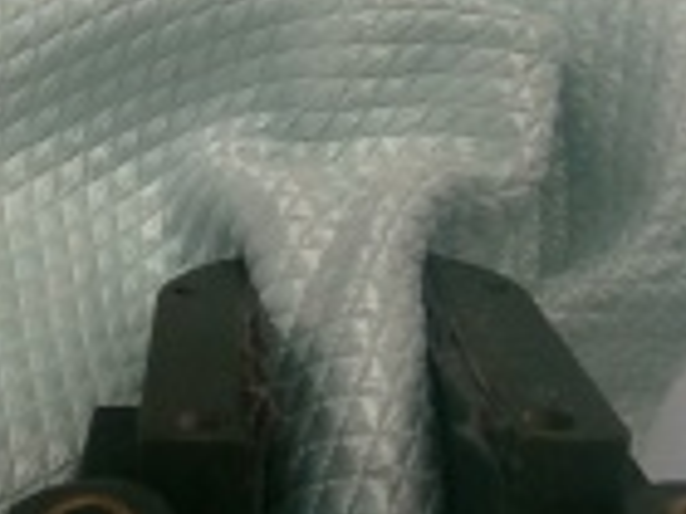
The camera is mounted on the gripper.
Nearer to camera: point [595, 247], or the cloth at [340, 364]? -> cloth at [340, 364]
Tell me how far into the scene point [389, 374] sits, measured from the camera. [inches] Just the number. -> 3.4
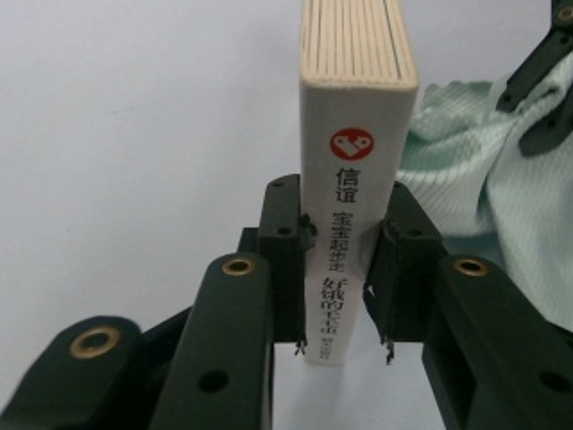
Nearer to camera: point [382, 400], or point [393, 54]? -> point [393, 54]
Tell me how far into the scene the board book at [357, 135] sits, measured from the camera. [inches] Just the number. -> 2.7
